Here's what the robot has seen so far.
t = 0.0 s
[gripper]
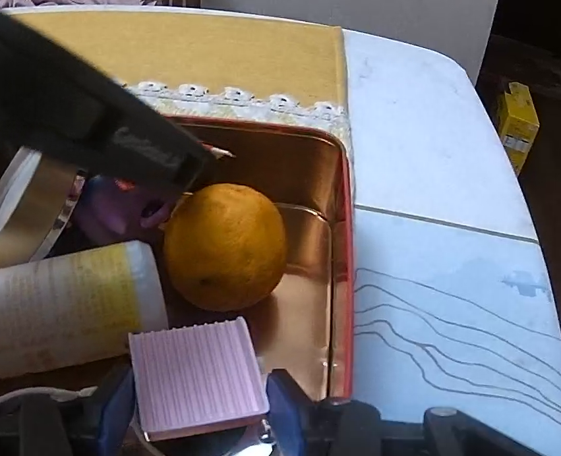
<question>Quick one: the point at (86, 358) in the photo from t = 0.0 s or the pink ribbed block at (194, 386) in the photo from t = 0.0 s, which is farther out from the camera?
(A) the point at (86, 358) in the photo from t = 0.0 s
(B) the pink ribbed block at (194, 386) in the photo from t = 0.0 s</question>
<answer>(A) the point at (86, 358) in the photo from t = 0.0 s</answer>
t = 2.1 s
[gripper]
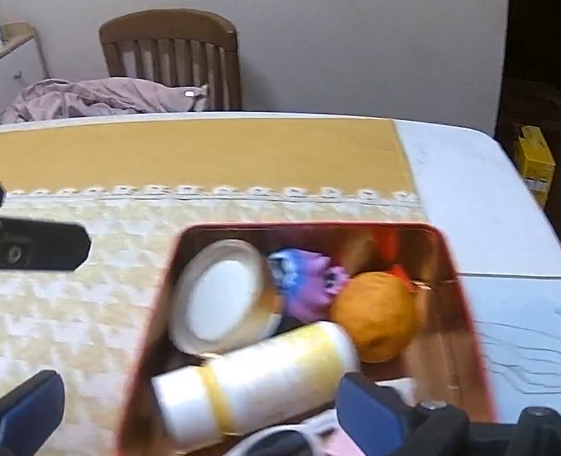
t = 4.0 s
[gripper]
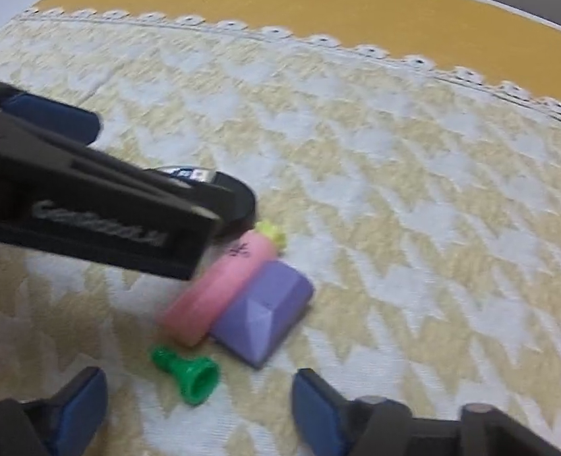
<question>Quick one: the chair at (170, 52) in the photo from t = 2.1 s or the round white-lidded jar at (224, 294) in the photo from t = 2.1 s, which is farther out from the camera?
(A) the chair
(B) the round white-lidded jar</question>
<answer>(A) the chair</answer>
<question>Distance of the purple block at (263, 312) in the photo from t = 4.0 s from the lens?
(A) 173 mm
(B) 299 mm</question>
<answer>(A) 173 mm</answer>
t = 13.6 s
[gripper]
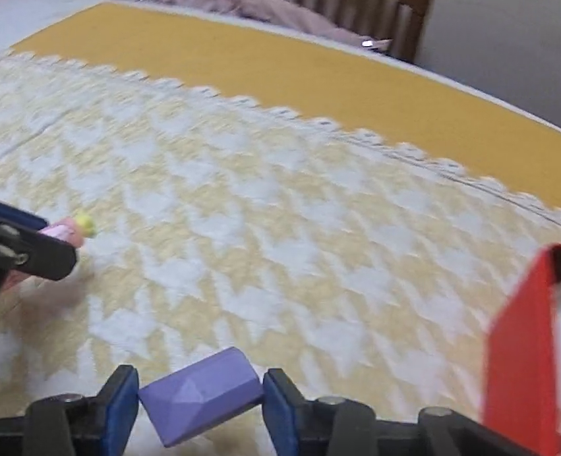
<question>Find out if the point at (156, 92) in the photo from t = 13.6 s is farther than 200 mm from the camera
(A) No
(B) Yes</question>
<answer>(B) Yes</answer>
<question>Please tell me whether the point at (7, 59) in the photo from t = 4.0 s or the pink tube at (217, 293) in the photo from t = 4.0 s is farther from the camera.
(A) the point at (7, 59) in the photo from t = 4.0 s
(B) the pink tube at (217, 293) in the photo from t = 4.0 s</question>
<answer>(A) the point at (7, 59) in the photo from t = 4.0 s</answer>
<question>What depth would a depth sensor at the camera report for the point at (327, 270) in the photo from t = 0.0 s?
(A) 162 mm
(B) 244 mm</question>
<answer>(B) 244 mm</answer>
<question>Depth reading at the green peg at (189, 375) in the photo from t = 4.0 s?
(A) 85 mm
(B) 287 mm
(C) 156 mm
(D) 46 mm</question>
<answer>(C) 156 mm</answer>
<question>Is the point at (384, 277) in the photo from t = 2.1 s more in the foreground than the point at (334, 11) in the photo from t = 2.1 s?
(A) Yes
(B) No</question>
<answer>(A) Yes</answer>
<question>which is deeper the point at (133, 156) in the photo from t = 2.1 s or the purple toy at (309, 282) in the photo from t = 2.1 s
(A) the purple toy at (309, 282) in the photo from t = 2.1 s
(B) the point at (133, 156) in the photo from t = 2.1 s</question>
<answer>(B) the point at (133, 156) in the photo from t = 2.1 s</answer>
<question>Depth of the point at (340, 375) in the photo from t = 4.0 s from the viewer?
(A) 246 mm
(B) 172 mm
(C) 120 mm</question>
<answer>(B) 172 mm</answer>
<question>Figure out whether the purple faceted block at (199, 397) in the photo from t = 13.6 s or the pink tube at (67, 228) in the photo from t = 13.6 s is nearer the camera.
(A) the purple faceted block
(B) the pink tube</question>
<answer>(A) the purple faceted block</answer>
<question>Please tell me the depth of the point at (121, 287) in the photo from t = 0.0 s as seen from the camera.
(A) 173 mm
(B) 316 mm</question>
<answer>(A) 173 mm</answer>
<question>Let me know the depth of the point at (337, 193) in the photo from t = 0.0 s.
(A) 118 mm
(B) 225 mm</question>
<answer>(B) 225 mm</answer>
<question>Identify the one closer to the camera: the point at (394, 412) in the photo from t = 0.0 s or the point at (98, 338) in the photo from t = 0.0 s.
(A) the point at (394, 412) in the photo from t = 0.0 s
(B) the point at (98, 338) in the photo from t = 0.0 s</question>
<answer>(B) the point at (98, 338) in the photo from t = 0.0 s</answer>
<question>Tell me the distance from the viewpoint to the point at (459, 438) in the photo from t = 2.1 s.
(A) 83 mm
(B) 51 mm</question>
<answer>(A) 83 mm</answer>
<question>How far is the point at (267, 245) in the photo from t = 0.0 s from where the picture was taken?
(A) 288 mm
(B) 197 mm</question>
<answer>(B) 197 mm</answer>
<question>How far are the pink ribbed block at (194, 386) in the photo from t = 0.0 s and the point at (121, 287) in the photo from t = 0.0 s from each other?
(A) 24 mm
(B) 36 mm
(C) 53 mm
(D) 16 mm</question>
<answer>(C) 53 mm</answer>
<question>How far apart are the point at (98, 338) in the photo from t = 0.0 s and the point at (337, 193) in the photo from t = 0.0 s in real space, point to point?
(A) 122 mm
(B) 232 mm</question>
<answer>(A) 122 mm</answer>
